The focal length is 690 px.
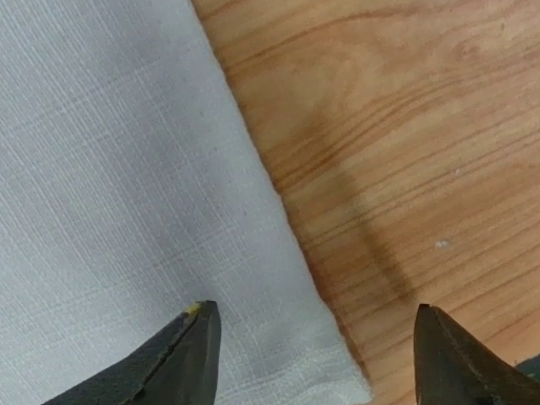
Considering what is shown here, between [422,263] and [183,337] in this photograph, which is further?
[422,263]

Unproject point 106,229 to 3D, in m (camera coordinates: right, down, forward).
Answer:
(-0.035, 0.006, 0.149)

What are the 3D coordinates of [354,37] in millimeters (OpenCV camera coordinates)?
(17, -32, 135)

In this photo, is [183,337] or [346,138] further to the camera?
[346,138]

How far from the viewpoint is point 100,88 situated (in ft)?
0.454

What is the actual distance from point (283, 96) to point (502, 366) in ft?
0.222

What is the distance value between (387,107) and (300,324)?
5.3 centimetres

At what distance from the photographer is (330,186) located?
0.145 metres

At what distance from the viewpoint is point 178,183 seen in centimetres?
14.5

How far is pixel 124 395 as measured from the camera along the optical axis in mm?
94

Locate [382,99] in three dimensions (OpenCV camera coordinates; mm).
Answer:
(23, -21, 139)

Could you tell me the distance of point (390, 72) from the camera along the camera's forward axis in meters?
0.137

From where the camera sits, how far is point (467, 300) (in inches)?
6.08

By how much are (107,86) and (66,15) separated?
1.5 centimetres

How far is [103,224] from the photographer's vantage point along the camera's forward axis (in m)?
0.148

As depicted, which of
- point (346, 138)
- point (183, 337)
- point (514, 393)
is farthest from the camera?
point (346, 138)

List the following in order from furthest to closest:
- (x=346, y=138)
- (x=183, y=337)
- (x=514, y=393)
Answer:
(x=346, y=138) > (x=183, y=337) > (x=514, y=393)

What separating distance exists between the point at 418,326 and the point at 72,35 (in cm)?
8.9

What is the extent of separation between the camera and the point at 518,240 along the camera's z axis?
0.489ft

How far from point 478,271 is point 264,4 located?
2.93 inches

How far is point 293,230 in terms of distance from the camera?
0.149 metres

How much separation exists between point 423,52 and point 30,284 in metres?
0.098
